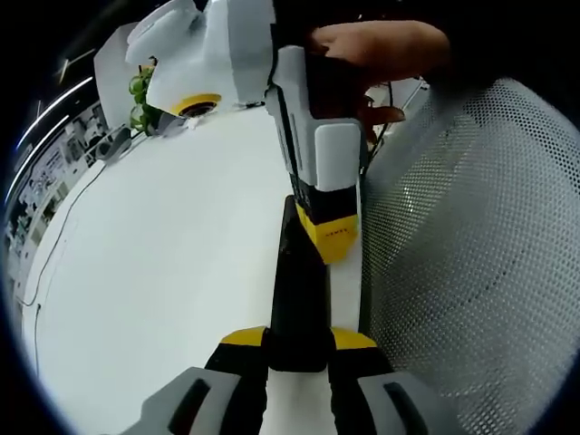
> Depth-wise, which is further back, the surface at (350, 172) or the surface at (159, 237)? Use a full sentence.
Looking at the surface at (350, 172) and the surface at (159, 237), the one further back is the surface at (159, 237).
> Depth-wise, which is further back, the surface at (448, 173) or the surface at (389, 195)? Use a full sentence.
Looking at the surface at (448, 173) and the surface at (389, 195), the one further back is the surface at (389, 195).
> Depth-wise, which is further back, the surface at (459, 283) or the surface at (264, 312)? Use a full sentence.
Looking at the surface at (459, 283) and the surface at (264, 312), the one further back is the surface at (264, 312).
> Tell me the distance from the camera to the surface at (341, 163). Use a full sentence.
Measured from the camera, the surface at (341, 163) is 0.072 m away.
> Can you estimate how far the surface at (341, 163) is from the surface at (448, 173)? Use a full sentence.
Taking depth into account, the surface at (448, 173) and the surface at (341, 163) are 0.092 m apart.
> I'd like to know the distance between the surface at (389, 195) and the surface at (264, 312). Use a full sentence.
A string stretched from the surface at (389, 195) to the surface at (264, 312) would measure 0.150 m.
